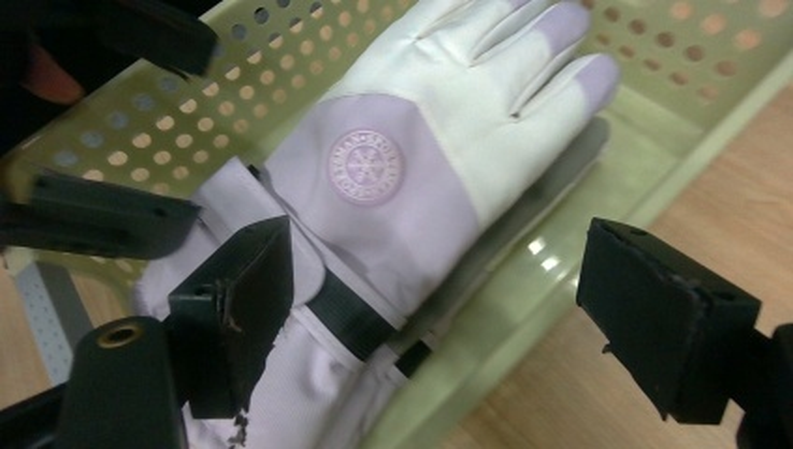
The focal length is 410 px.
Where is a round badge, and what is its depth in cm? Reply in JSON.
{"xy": [365, 165], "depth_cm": 15.8}
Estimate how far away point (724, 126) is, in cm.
12.7
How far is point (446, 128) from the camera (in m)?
0.163
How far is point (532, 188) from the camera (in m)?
0.182
